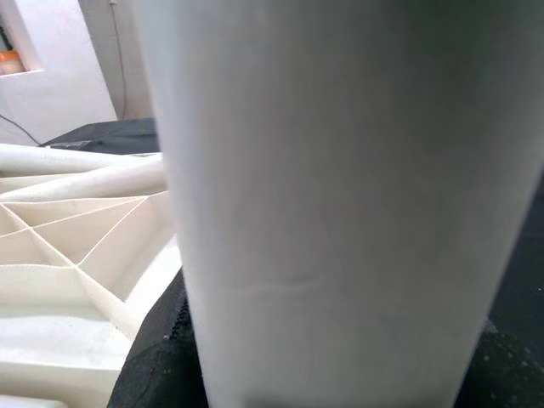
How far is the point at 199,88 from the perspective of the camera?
4.9 centimetres

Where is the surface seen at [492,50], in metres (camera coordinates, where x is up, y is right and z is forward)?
(0.020, 0.029, 0.044)

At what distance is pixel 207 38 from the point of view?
0.05 metres

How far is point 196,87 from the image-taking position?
1.95 inches

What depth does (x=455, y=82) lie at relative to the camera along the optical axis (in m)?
0.04

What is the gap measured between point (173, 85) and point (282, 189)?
0.88 inches

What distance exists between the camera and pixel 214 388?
0.06 meters

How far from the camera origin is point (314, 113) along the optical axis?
4.7 centimetres

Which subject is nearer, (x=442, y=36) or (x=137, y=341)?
(x=442, y=36)

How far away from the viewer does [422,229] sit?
50mm

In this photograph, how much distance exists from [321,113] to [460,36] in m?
0.02

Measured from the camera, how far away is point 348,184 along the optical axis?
49mm

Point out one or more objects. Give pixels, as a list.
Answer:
- ribbed underside (68,255)

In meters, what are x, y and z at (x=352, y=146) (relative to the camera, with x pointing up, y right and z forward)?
(0.008, 0.011, 0.048)
